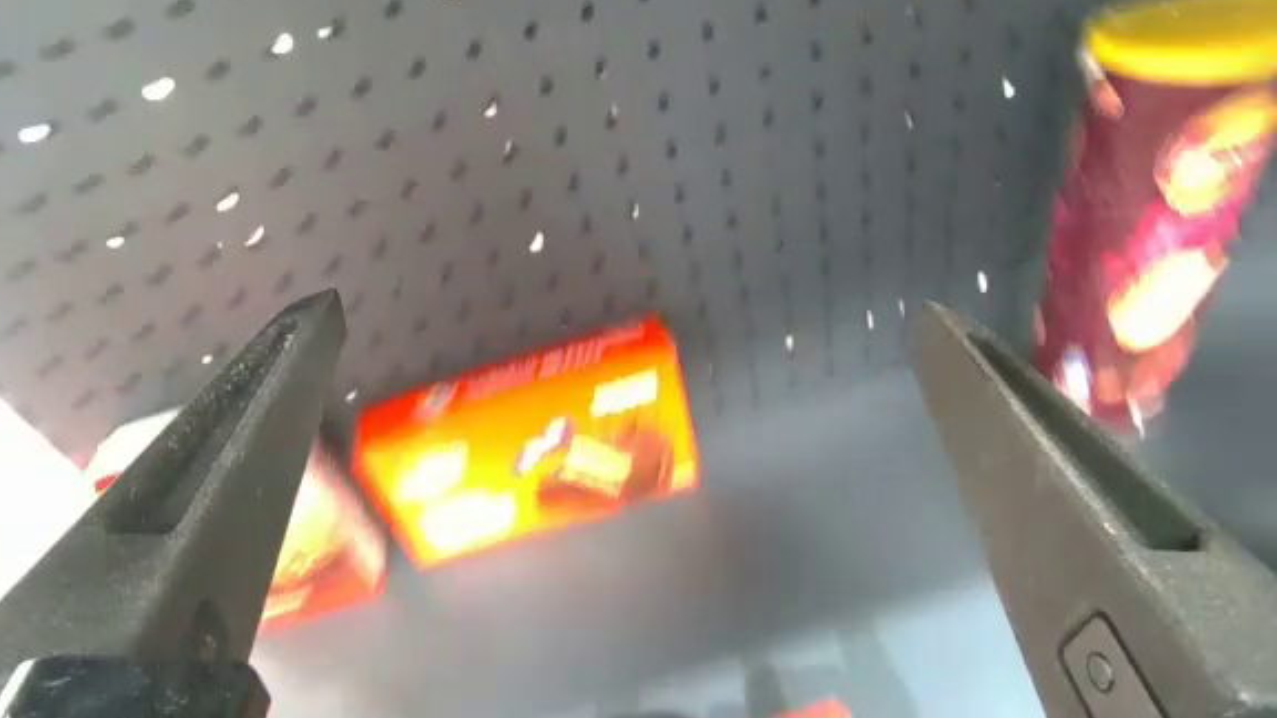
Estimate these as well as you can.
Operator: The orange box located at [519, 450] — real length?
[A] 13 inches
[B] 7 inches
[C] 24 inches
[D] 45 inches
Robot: B
